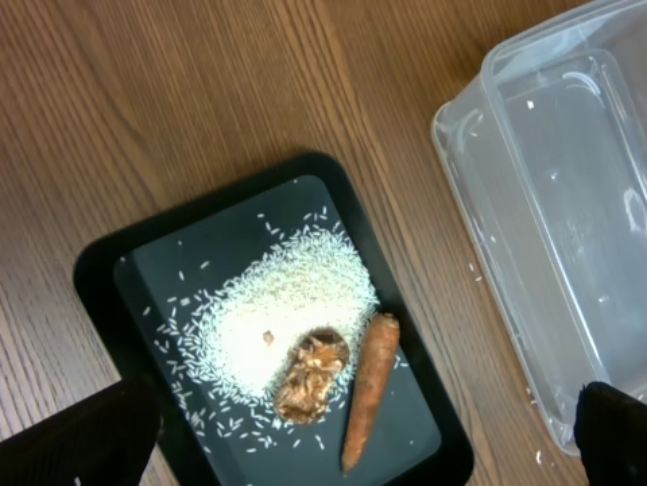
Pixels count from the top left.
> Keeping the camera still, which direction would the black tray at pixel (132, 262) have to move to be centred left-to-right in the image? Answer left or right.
right
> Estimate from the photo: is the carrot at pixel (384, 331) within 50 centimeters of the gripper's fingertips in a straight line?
Yes.
